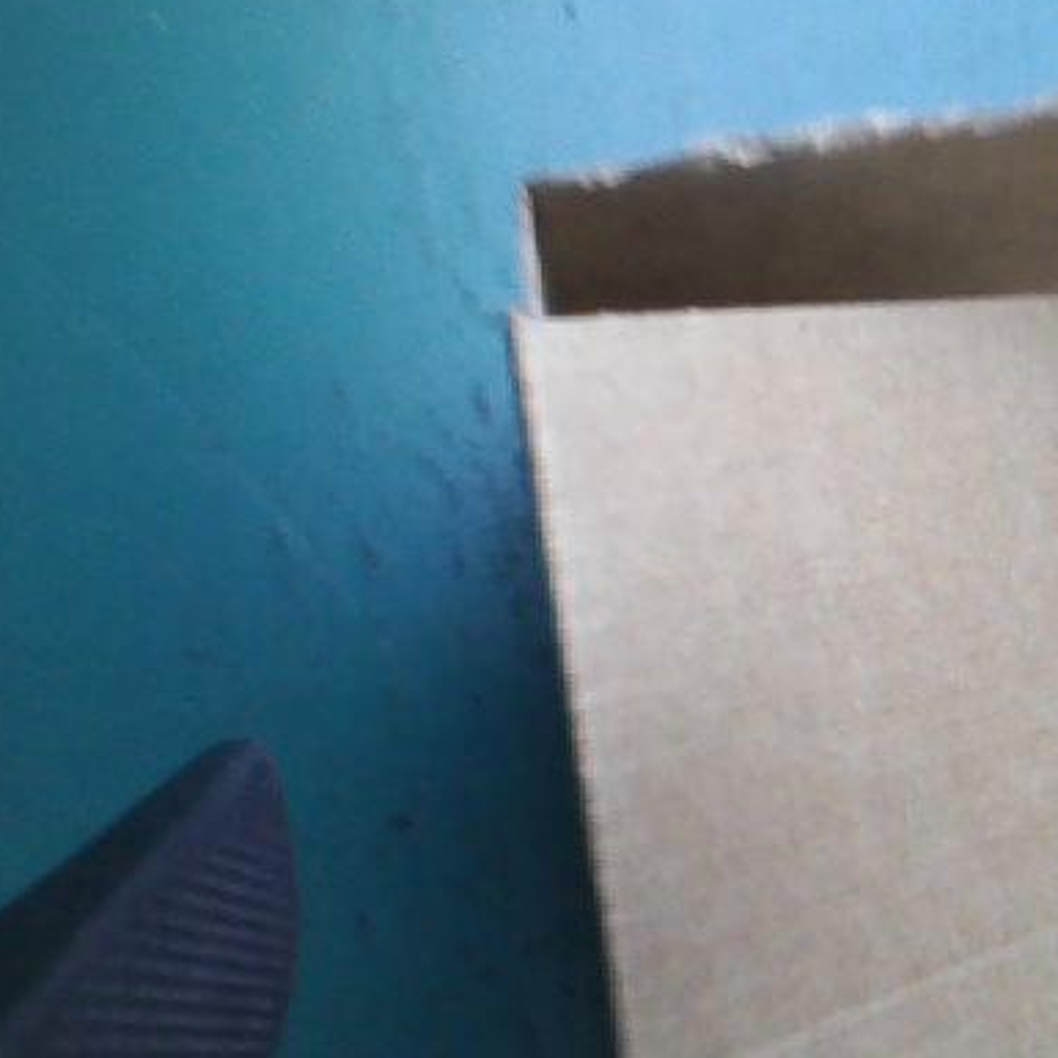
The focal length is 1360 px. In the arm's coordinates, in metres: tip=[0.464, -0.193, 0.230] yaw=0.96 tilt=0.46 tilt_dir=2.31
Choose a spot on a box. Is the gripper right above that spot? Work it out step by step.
Box: at (949, 438)
Going straight down, the gripper lands at: (650, 765)
Error right in the picture ≈ 0.046 m
Error up in the picture ≈ 0.041 m
Picture right, in the arm's axes = (cos(yaw), sin(yaw)) = (cos(0.96), sin(0.96)) = (0.574, 0.819)
Picture up, in the arm's axes = (-sin(yaw), cos(yaw)) = (-0.819, 0.574)
Move = error right × picture right + error up × picture up = 0.046 × (0.574, 0.819) + 0.041 × (-0.819, 0.574) = (-0.007, 0.061) m
Target = tip + move = (0.464, -0.193) + (-0.007, 0.061) = (0.457, -0.132) m
Length of the move = √((-0.007)² + 0.061²) = 0.061 m
Lined up (within 0.02 m)? 0.061 ≥ 0.02, so no
